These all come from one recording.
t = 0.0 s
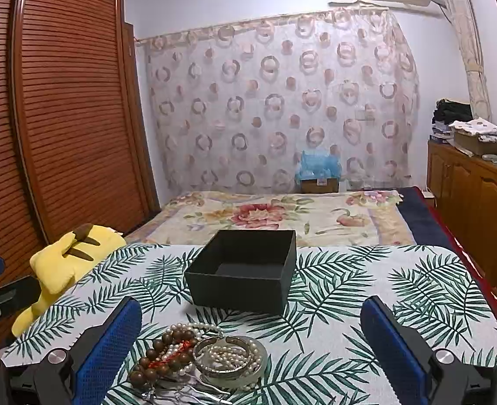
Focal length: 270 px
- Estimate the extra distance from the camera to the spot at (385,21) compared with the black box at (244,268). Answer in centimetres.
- 120.9 centimetres behind.
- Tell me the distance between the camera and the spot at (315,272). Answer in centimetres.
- It's 39.1 centimetres away.
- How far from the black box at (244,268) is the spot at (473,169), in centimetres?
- Roughly 165.3 centimetres in a straight line.
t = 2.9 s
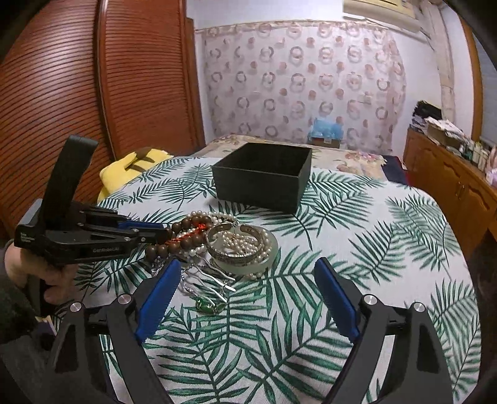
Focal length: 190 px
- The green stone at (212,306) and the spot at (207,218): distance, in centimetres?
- About 11.2 centimetres.
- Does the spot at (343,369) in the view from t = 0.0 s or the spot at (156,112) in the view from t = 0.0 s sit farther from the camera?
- That would be the spot at (156,112) in the view from t = 0.0 s.
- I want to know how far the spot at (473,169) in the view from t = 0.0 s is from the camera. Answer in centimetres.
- It's roughly 123.3 centimetres from the lens.
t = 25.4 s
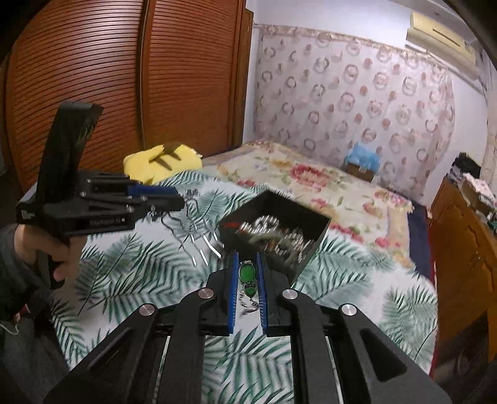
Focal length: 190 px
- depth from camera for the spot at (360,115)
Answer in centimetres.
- Roughly 154.4 centimetres from the viewpoint.
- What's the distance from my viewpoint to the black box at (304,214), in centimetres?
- Around 31.5 centimetres.
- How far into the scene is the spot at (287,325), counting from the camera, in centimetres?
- 6.4 centimetres, roughly.
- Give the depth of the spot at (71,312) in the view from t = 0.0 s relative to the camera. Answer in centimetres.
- Somewhere near 34.7 centimetres.
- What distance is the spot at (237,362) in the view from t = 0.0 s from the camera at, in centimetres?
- It's about 23.4 centimetres away.
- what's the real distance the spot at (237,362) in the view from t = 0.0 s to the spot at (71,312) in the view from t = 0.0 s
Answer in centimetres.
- It comes to 30.5 centimetres.
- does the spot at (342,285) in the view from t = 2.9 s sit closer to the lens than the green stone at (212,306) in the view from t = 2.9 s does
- Yep
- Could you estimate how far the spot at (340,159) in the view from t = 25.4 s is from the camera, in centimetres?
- About 189.2 centimetres.
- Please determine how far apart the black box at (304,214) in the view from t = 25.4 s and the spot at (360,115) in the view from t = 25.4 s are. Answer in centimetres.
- Somewhere around 189.1 centimetres.
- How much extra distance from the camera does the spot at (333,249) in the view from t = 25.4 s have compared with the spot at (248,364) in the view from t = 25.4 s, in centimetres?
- Around 14.7 centimetres deeper.
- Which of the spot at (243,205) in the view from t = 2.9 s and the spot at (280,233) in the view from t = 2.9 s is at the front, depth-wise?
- The spot at (280,233) in the view from t = 2.9 s is closest.
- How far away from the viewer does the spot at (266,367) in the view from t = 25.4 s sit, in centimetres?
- Around 15.8 centimetres.
